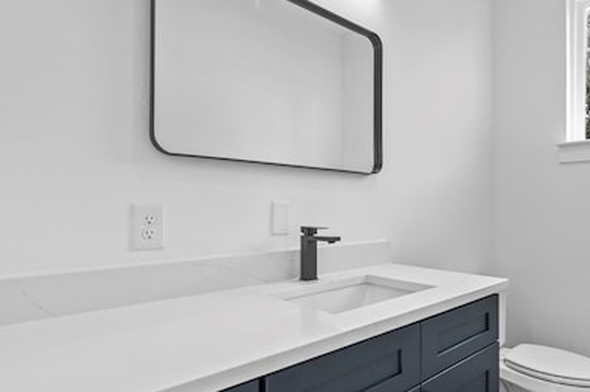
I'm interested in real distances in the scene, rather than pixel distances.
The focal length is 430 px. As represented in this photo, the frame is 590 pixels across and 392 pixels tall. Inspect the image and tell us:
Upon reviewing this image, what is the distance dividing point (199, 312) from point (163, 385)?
1.32 ft

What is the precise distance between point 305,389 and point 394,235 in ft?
3.62

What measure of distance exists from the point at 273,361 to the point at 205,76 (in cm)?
89

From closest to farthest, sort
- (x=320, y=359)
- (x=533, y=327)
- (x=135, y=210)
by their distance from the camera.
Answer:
(x=320, y=359)
(x=135, y=210)
(x=533, y=327)

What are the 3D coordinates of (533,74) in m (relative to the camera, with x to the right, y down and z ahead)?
(1.32, -0.68, 2.19)

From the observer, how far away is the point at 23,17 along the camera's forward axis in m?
1.06

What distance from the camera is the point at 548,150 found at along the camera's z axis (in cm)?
211

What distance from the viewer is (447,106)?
81.2 inches

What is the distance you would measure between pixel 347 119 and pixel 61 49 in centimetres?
93

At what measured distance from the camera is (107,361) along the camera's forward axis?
29.3 inches

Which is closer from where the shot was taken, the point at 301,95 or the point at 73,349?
the point at 73,349

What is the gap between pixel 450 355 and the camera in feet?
3.66

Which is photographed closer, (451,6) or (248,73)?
(248,73)

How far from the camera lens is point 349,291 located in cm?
146

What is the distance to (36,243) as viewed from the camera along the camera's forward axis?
1.05m

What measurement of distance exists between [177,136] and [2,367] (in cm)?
68

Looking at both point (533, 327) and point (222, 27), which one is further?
point (533, 327)

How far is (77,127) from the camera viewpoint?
1112 mm

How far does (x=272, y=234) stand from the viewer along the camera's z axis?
1.43 m

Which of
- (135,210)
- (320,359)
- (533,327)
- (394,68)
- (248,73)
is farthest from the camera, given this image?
(533,327)

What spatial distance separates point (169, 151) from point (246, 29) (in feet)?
1.57

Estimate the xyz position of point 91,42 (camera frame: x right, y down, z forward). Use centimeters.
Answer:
(-47, -37, 114)

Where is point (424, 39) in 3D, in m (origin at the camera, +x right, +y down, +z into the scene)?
(0.62, -0.74, 1.96)
